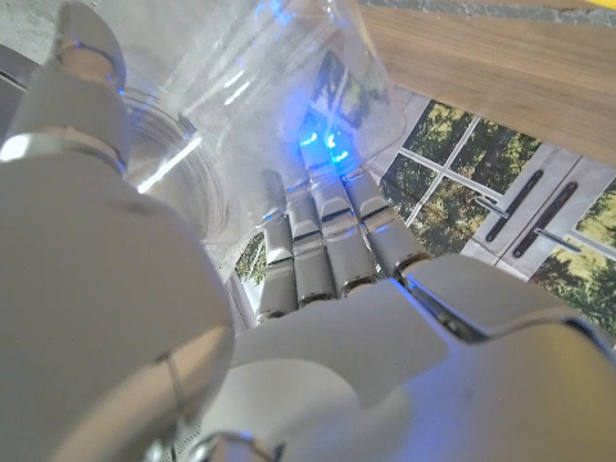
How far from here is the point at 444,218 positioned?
1.752 feet

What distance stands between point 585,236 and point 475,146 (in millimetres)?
210

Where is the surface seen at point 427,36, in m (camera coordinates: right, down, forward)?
(0.166, -0.247, 0.405)

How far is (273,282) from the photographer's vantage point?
11.3 cm

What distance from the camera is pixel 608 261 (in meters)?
0.375

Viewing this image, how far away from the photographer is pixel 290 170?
136 millimetres

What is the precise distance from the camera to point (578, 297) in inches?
15.24

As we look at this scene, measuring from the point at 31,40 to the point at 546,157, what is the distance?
92.2 centimetres

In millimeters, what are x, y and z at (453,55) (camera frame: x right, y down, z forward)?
(203, -224, 407)

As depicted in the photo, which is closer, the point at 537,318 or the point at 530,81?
the point at 537,318

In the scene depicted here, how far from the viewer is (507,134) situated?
1.618 feet

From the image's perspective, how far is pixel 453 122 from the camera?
0.564 m

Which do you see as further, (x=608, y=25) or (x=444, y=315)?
(x=608, y=25)

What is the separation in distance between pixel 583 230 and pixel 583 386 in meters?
0.485

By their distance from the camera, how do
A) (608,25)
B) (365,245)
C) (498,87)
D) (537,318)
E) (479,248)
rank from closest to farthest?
(537,318) < (365,245) < (608,25) < (498,87) < (479,248)

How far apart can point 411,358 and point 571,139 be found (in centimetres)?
50.2

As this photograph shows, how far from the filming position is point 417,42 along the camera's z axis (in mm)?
440

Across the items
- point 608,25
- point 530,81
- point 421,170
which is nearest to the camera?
point 608,25

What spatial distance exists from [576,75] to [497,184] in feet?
0.695

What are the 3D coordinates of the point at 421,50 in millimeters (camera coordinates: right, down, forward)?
(176, -256, 452)

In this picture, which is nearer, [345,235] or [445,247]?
[345,235]

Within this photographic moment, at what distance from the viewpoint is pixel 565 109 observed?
352 millimetres

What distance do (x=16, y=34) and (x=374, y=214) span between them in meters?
0.776
